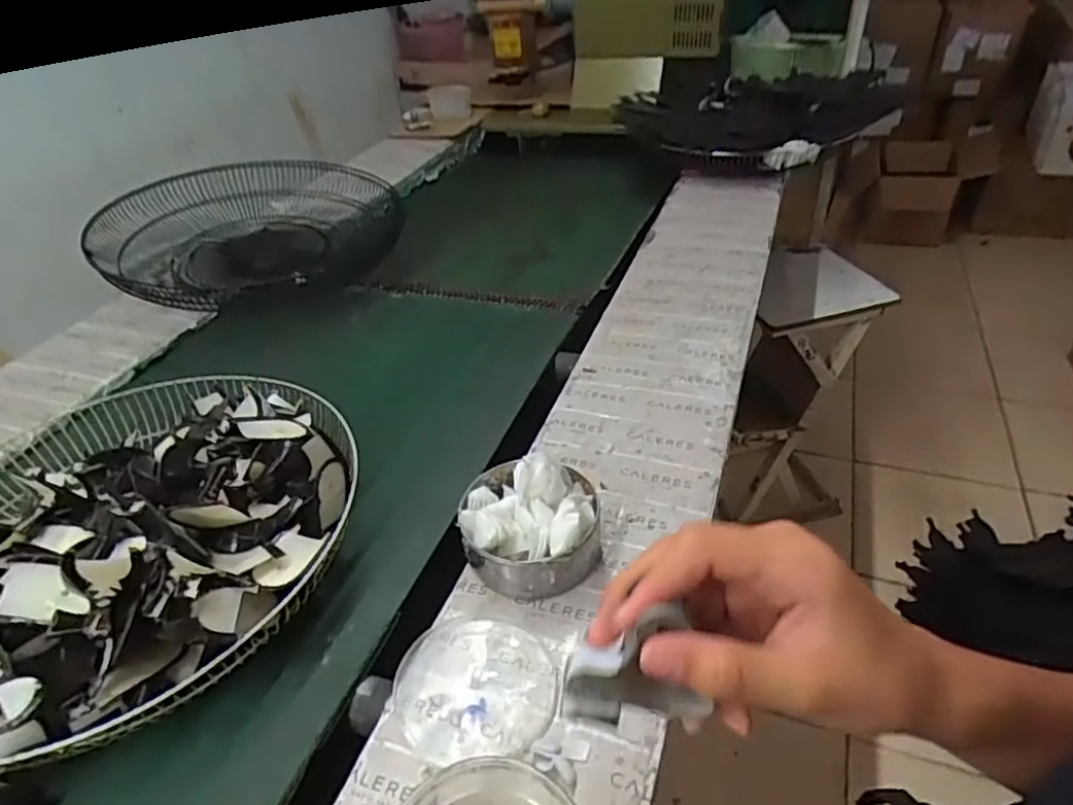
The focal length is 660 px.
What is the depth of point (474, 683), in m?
0.485
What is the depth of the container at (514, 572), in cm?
55.7
